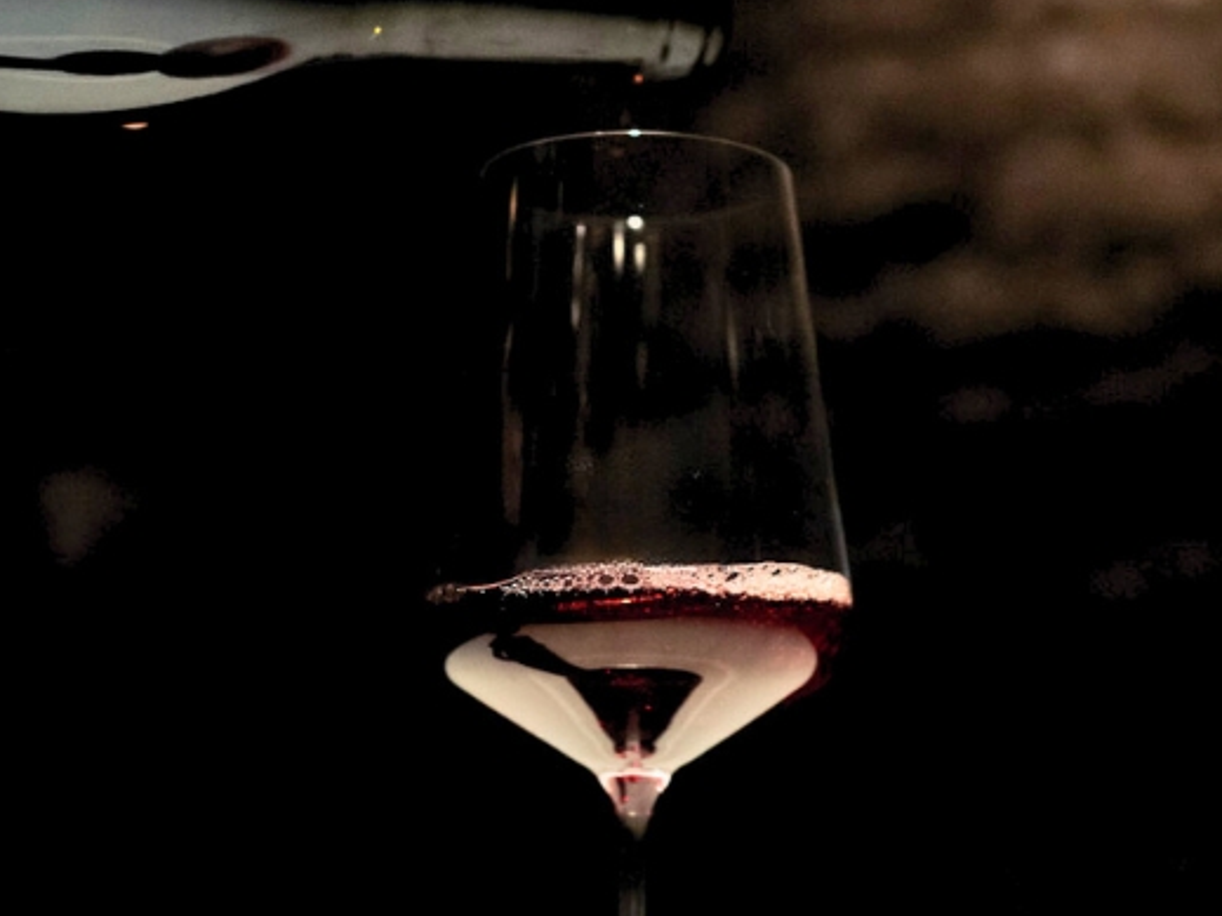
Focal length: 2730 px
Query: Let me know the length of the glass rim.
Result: About 2.2 inches
